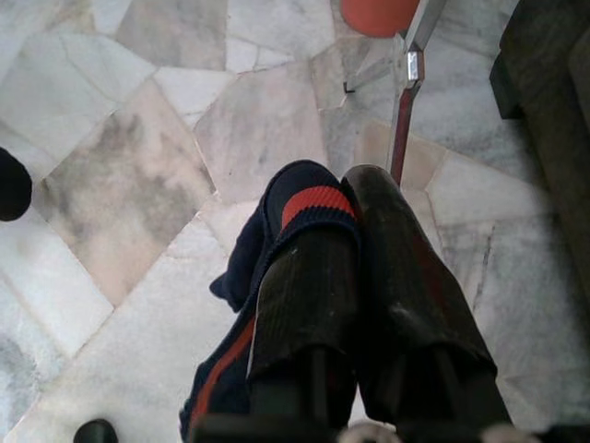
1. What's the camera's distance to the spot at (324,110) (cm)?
83.9 cm
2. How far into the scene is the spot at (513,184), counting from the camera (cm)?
79.2 cm
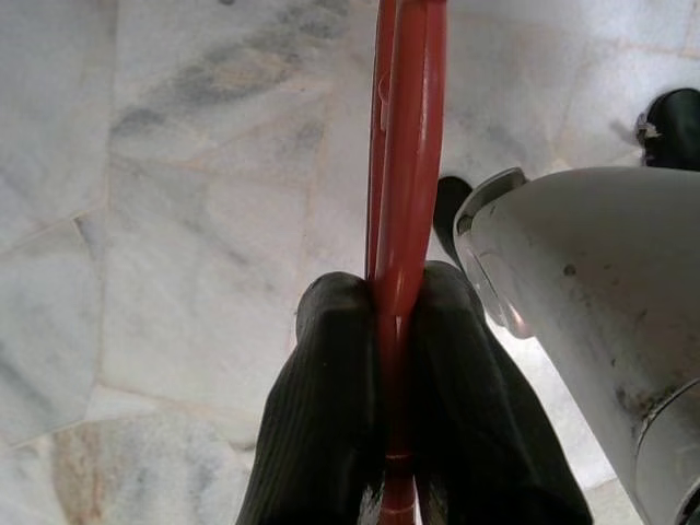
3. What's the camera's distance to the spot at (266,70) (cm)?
60.3 cm
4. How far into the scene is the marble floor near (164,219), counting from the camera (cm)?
66.3 cm
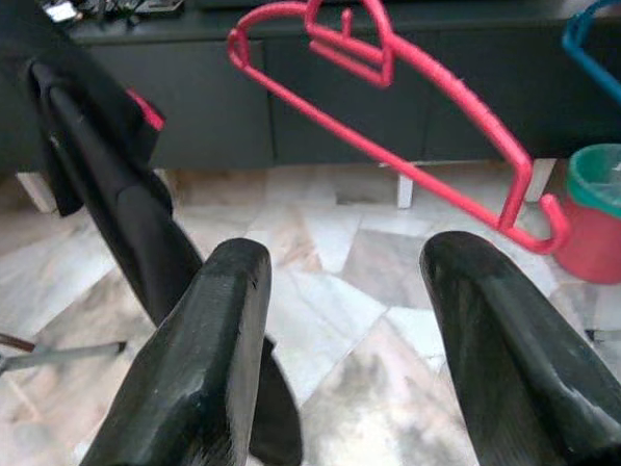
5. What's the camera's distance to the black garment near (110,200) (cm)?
33.7 cm
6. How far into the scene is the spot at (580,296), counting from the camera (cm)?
100.1 cm
